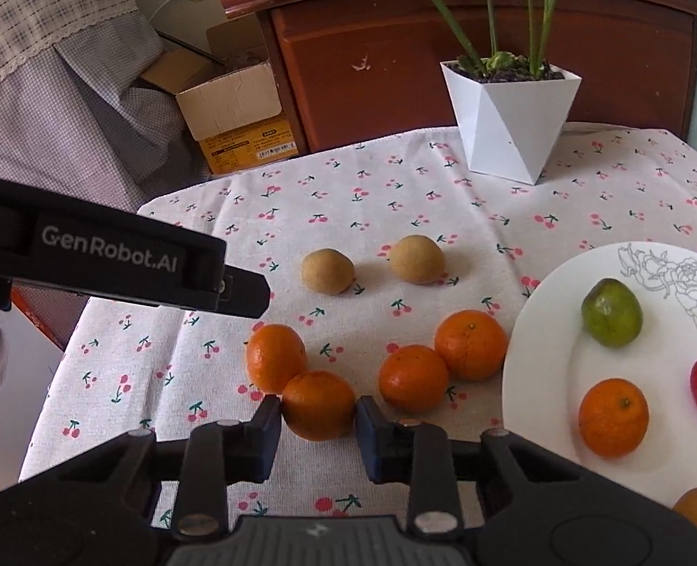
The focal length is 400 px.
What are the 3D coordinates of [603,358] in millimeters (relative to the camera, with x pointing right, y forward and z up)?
(120, 161, -33)

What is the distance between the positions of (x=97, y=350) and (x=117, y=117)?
1.008 ft

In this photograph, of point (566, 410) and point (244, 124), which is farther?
point (244, 124)

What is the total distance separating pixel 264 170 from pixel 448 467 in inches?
13.00

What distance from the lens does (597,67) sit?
292mm

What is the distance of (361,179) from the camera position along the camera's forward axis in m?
0.322

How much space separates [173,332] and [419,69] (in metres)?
0.281

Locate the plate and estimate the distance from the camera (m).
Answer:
(567, 293), 0.183 m

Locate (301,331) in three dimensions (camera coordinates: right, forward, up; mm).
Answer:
(-25, 213, -26)

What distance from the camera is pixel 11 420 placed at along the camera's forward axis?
0.949 feet

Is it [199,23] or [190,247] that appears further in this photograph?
[199,23]

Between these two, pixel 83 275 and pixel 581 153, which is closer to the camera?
pixel 83 275

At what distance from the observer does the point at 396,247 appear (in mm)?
218

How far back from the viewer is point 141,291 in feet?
0.283

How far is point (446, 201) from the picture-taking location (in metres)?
0.279

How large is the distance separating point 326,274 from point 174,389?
4.02 inches

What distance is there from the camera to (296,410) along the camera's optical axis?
13.4 cm

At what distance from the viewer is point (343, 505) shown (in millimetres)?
141
